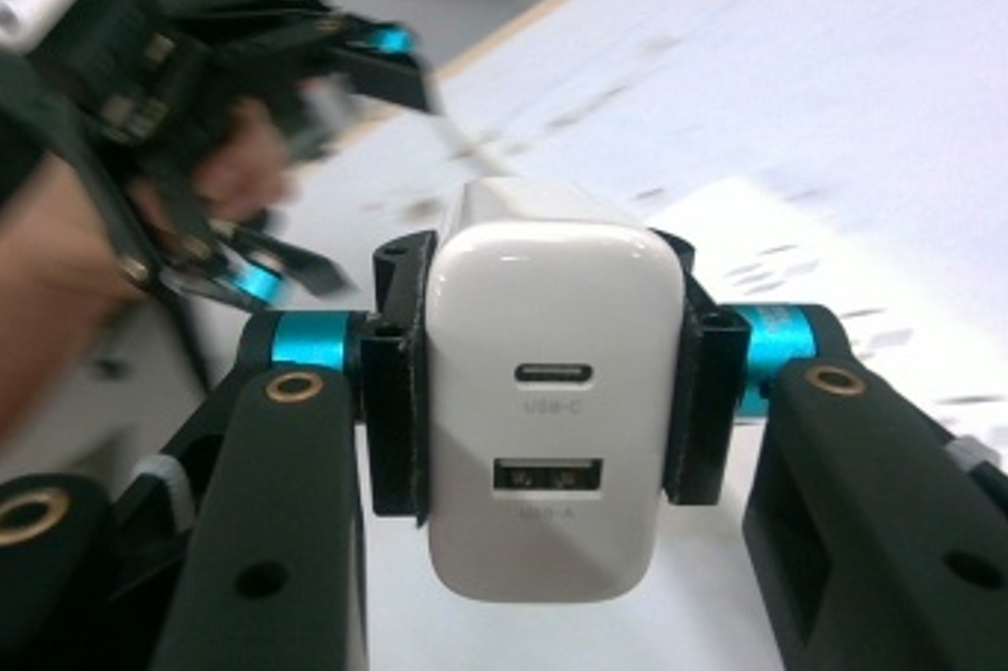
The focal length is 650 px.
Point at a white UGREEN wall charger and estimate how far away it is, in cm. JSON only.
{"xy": [557, 279], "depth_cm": 8.4}
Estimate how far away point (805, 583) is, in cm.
7.0
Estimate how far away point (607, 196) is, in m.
0.357
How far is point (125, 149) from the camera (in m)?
0.231
